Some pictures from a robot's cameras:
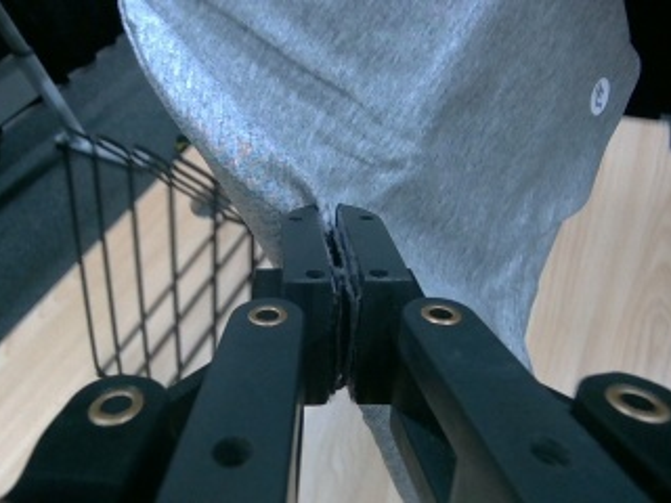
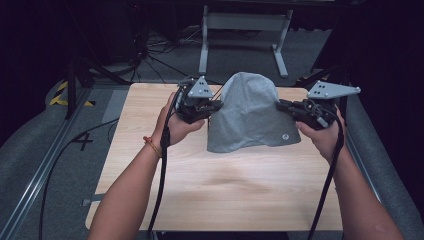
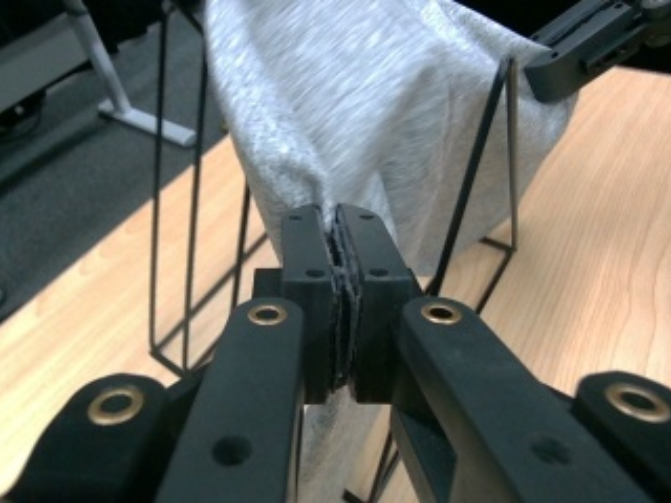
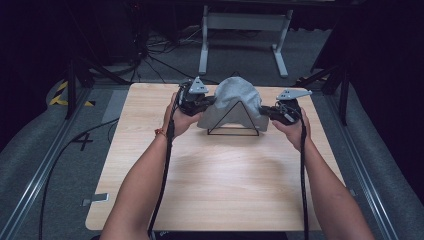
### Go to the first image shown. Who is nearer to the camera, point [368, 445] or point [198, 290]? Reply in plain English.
Of point [368, 445] and point [198, 290], nearest the camera position is point [368, 445].

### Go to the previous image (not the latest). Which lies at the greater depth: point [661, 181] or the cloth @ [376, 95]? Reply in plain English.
Between point [661, 181] and the cloth @ [376, 95], the one lying at greater depth is point [661, 181].

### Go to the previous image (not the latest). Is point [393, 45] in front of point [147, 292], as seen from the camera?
yes

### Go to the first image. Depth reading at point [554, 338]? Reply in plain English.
The image puts point [554, 338] at a depth of 13.8 in.

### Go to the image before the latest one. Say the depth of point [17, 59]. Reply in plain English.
Point [17, 59] lies at roughly 50.4 in from the camera.

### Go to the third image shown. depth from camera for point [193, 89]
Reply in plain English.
The camera is separated from point [193, 89] by 67.1 in.

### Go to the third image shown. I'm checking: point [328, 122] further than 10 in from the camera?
no

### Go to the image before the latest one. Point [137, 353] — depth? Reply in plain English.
The distance from the camera to point [137, 353] is 11.3 in.

